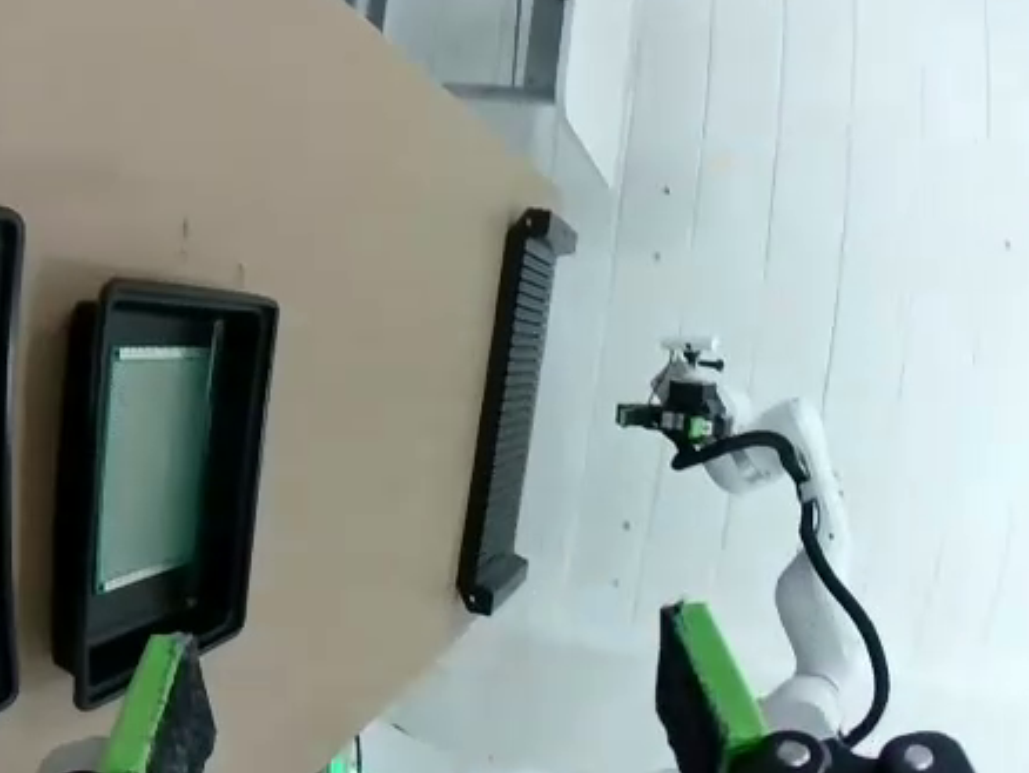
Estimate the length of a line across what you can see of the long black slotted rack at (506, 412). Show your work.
Actual size ≈ 47.9 cm
Edges: (484, 615), (544, 210)
Apparent size = √((544 - 484)² + (615 - 210)²) = 409 px
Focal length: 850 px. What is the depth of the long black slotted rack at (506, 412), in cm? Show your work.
Depth = focal length × actual size / apparent size = 850 × 47.9 / 409 = 99.5 cm
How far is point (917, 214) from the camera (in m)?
1.819
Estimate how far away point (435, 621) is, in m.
0.918
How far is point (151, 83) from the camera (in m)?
0.357
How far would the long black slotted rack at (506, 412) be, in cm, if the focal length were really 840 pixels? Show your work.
Depth = focal length × actual size / apparent size = 840 × 47.9 / 409 = 98.4 cm
